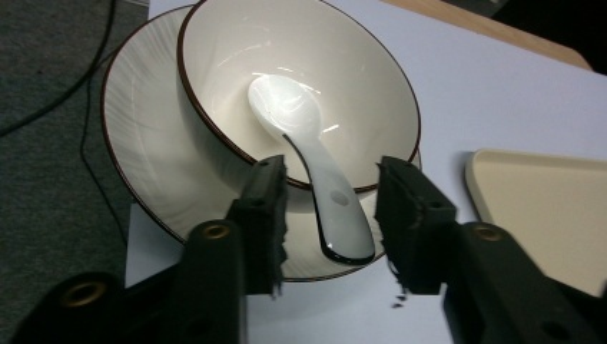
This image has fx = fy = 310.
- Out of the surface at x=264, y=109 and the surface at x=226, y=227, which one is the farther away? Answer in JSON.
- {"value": "surface at x=264, y=109"}
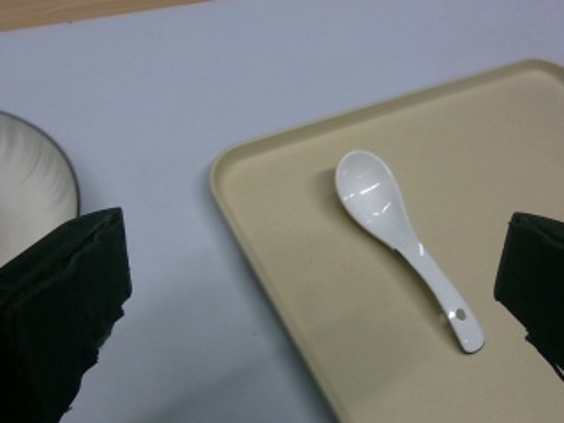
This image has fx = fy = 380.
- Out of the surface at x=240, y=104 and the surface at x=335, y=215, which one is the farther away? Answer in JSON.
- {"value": "surface at x=240, y=104"}
